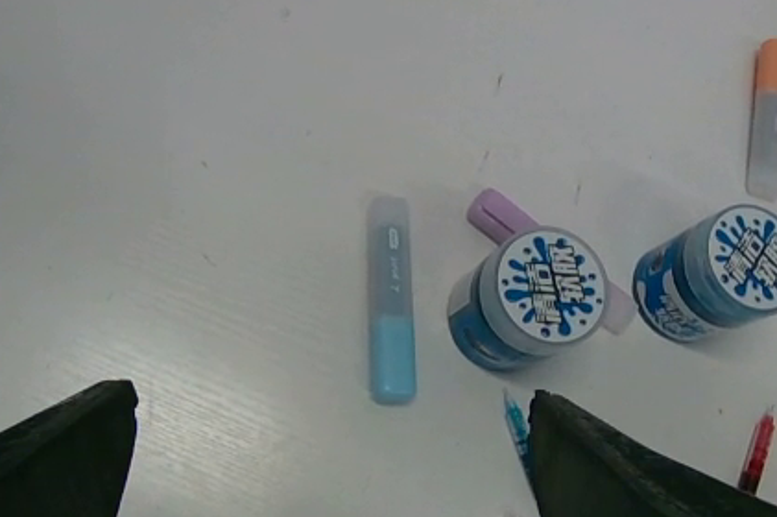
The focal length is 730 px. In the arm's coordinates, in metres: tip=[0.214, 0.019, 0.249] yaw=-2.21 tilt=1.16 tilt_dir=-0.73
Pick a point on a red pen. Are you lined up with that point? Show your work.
Red pen: pixel (765, 431)
Spot straight below the gripper: (245, 476)
Gap right in the image ~ 0.314 m
Gap up in the image ~ 0.032 m
Image right, in the arm's axes = (cos(yaw), sin(yaw)) = (cos(-2.21), sin(-2.21)) = (-0.597, -0.803)
Image up, in the arm's axes = (-sin(yaw), cos(yaw)) = (0.803, -0.597)
Move = gap right * image right + gap up * image up = 0.314 * (-0.597, -0.803) + 0.032 * (0.803, -0.597) = (-0.162, -0.271) m
Target = tip + move = (0.214, 0.019) + (-0.162, -0.271) = (0.052, -0.252) m
Length of the move = sqrt((-0.162)**2 + (-0.271)**2) = 0.316 m
Lined up (within 0.02 m)? 0.316 >= 0.02, so no
